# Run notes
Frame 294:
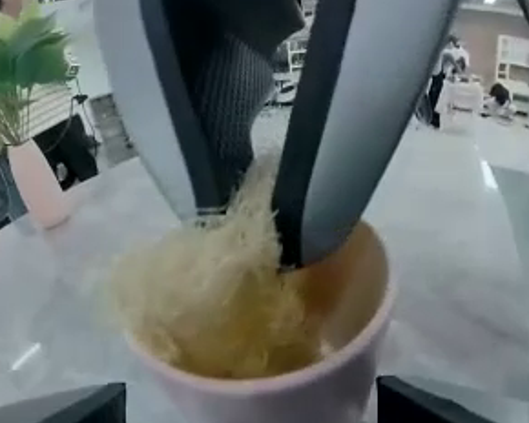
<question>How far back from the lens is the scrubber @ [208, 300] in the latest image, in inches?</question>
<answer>3 inches</answer>
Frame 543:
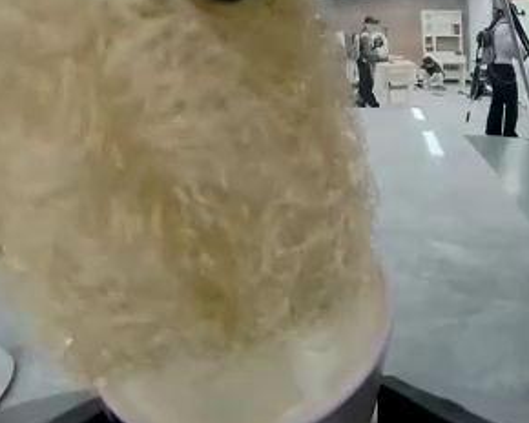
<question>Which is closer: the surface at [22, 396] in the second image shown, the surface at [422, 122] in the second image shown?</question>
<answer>The surface at [22, 396] in the second image shown</answer>
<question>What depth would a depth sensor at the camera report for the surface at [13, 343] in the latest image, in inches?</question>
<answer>7 inches</answer>
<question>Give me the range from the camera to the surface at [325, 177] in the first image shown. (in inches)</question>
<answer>3 inches</answer>
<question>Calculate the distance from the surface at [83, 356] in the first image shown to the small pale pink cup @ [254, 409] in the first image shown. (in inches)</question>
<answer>6 inches</answer>
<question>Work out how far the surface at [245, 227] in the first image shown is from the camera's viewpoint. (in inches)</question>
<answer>3 inches</answer>
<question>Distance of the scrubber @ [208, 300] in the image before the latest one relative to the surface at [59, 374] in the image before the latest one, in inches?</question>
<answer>6 inches</answer>
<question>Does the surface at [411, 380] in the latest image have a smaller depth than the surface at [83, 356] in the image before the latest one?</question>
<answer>Yes</answer>
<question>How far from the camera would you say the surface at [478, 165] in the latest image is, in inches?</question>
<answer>12 inches</answer>
